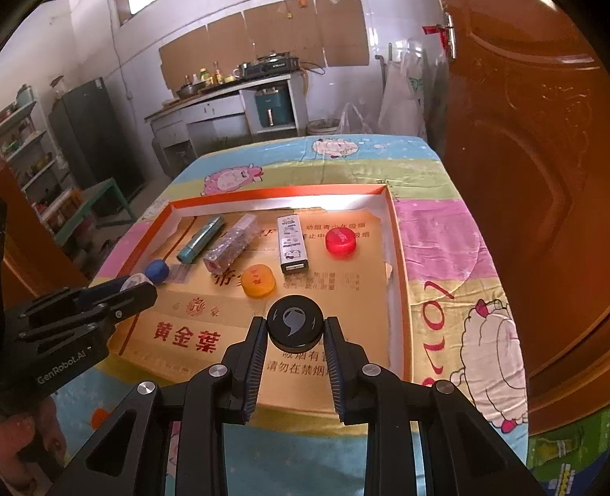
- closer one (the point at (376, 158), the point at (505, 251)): The point at (376, 158)
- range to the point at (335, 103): 166.6cm
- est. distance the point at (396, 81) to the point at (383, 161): 104.5cm
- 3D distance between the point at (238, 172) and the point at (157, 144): 197.7cm
